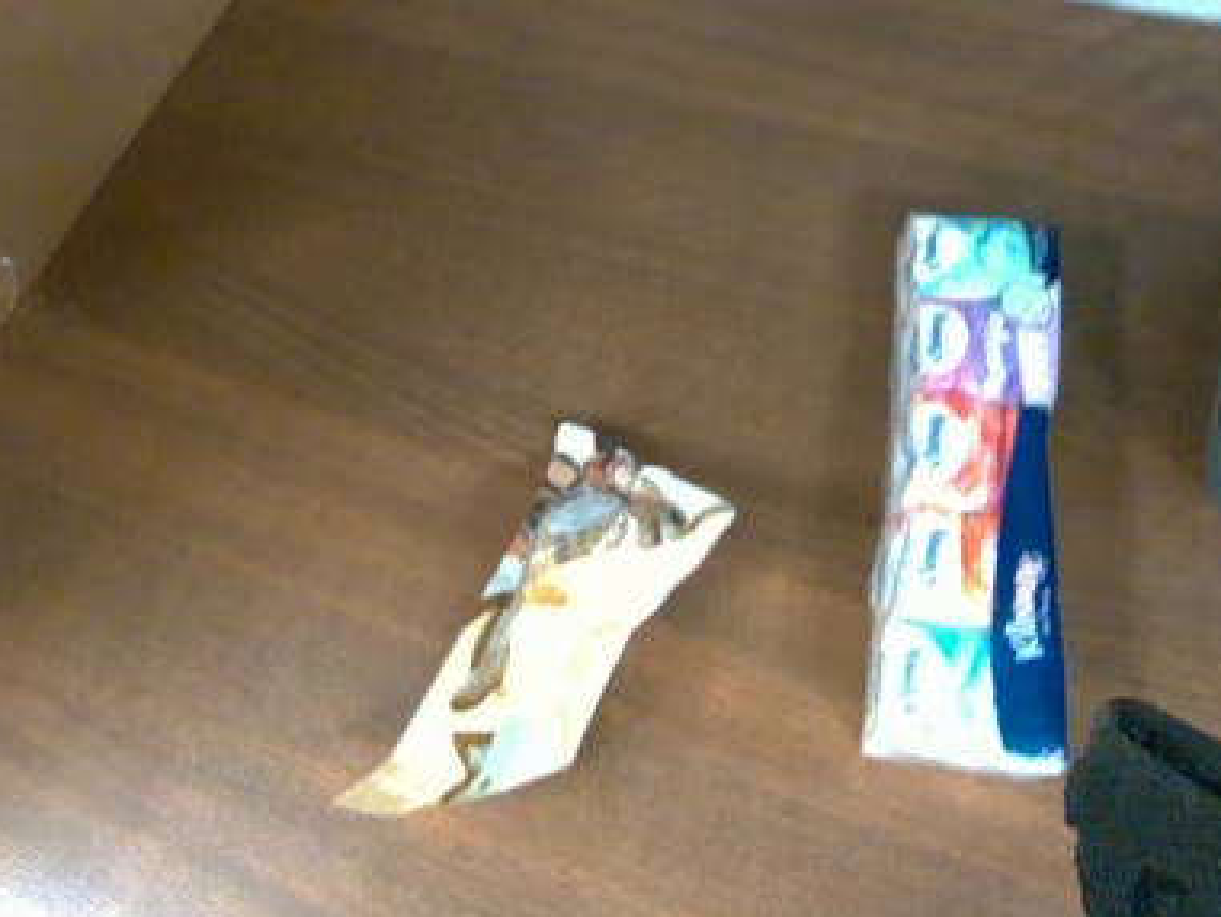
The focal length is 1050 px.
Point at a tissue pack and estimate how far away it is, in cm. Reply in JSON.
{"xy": [969, 495], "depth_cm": 46.0}
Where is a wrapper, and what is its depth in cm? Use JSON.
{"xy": [543, 623], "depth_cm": 47.2}
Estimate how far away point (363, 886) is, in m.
0.478
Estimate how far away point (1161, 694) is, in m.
0.468
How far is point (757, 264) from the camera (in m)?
0.601
